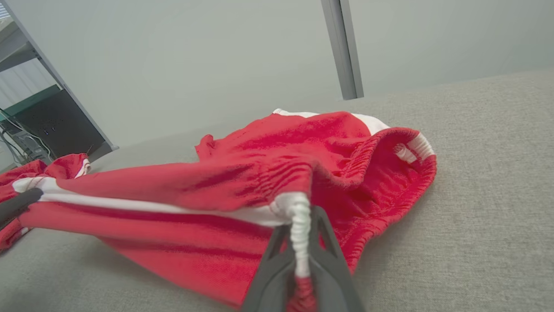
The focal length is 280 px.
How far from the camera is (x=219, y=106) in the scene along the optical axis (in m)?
0.92

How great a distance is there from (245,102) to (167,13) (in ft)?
0.98

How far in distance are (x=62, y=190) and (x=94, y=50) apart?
89.8cm

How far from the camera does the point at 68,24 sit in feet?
3.04

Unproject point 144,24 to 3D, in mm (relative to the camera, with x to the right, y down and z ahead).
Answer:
(-370, -366, 844)

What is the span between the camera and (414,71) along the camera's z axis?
643 mm

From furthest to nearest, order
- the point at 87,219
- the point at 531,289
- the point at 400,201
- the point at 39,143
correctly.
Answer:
the point at 39,143
the point at 87,219
the point at 400,201
the point at 531,289

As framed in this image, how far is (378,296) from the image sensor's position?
0.15 meters

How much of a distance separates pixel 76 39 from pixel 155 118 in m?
0.32

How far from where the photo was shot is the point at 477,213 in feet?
0.56

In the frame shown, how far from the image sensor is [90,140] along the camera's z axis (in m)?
2.20

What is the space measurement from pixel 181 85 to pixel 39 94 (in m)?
1.61

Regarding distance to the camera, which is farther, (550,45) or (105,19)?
(105,19)

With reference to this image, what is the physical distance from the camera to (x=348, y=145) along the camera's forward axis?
20.2cm

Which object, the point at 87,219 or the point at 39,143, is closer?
the point at 87,219

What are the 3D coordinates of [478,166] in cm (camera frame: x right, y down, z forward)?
(15.8, 0.7, 20.4)

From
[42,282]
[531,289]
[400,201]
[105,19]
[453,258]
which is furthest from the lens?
[105,19]

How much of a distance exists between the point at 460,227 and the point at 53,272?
39.1 centimetres

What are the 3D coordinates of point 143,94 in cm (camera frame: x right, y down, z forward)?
(-45.1, -20.3, 99.8)

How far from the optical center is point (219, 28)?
2.544 feet

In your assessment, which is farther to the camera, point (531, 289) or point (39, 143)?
point (39, 143)

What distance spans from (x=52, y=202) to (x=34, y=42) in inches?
42.14

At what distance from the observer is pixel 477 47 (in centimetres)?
57.1
